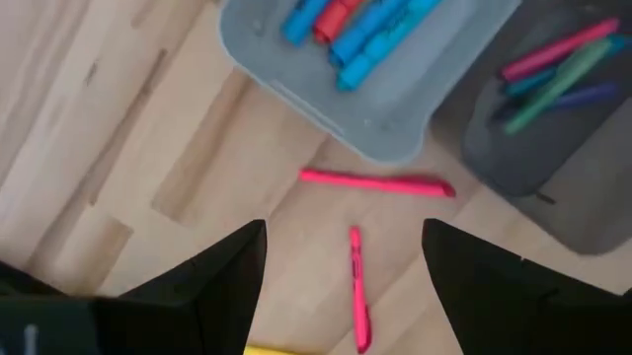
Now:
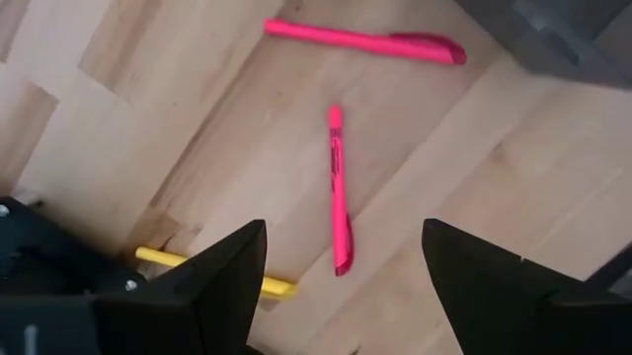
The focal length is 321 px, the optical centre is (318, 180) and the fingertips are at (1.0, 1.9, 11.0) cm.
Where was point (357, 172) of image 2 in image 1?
[372, 275]
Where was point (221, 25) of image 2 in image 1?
[264, 173]
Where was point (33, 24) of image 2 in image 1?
[116, 178]
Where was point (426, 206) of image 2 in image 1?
[427, 300]
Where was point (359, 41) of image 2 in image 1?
[373, 184]
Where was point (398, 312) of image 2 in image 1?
out of view
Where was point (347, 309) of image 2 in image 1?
out of view
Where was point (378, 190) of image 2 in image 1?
[390, 287]
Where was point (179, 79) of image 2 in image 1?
[230, 211]
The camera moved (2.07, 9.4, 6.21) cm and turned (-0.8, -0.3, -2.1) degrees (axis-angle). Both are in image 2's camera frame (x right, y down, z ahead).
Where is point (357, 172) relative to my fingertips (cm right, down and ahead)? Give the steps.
Same point in image 1: (372, 275)
Lens distortion: small
With the camera's turn undone = (372, 275) rotated by (0.8, 0.3, 2.1) degrees = (370, 272)
Disparity in y = 272 - 172 = 100 px
Pixels from centre = 272 - 180 = 92 px
Depth = (focal length × move down - pixels from centre × move ahead) / disparity = (321 × 9.4 - 92 × 6.21) / 100 = (3017.4 - 571.32) / 100 = 2446.08 / 100 = 24.5 cm
Right of the camera = (x - centre x) × depth / focal length = (357 - 318) × 24.5 / 321 = 3.0 cm
Down from the camera = (y - centre y) × depth / focal length = (172 - 180) × 24.5 / 321 = -0.6 cm
From the fingertips = (right, down, depth) - fingertips = (3.0, -0.6, 24.5) - (1.0, 1.9, 11.0) = (2.0, -2.5, 13.5) cm
If I closed now, would that point be between the fingertips? no
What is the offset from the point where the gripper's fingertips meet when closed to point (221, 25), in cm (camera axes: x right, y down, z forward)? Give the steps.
Same point in image 1: (264, 173)
Lens distortion: small
With the camera's turn undone = (264, 173) rotated by (0.8, 0.3, 2.1) degrees = (266, 167)
Disparity in y = 167 - 25 = 142 px
Pixels from centre = 167 - 180 = -13 px
Depth = (focal length × move down - pixels from centre × move ahead) / disparity = (321 × 9.4 - (-13) × 6.21) / 142 = (3017.4 - (-80.73)) / 142 = 3098.13 / 142 = 21.8 cm
Right of the camera ≈ -6.7 cm
Down from the camera ≈ -10.7 cm
From the fingertips = (right, down, depth) - fingertips = (-6.7, -10.7, 21.8) - (1.0, 1.9, 11.0) = (-7.7, -12.6, 10.8) cm
If I closed now, would that point be between the fingertips? no
